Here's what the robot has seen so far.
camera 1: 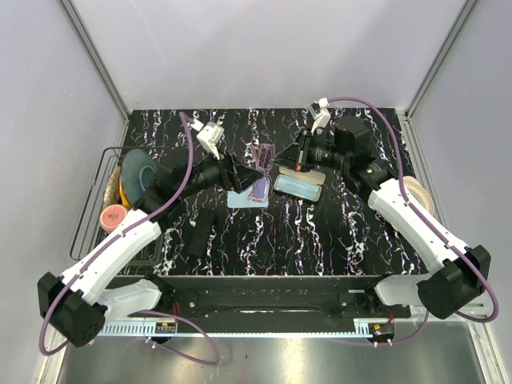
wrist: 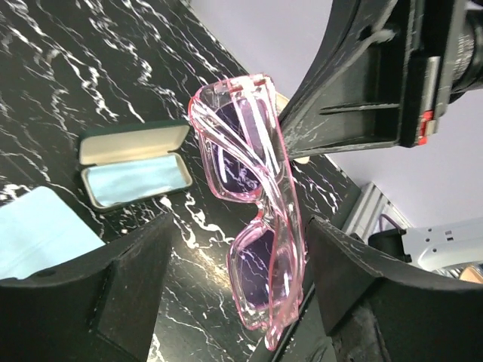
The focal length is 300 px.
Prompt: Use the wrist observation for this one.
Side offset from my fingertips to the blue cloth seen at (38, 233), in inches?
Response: left: 10.0

